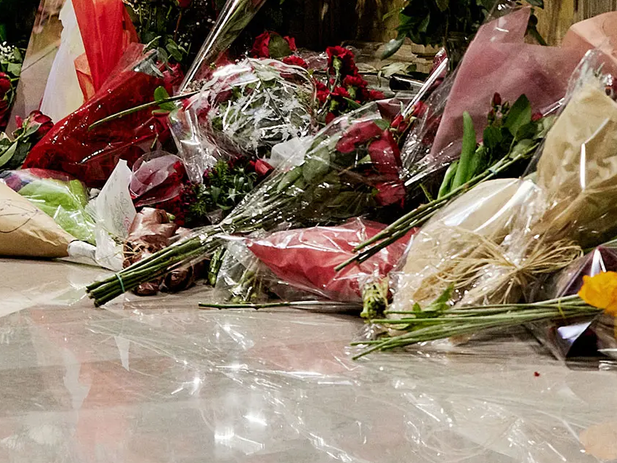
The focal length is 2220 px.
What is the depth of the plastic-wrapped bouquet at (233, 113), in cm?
480.1
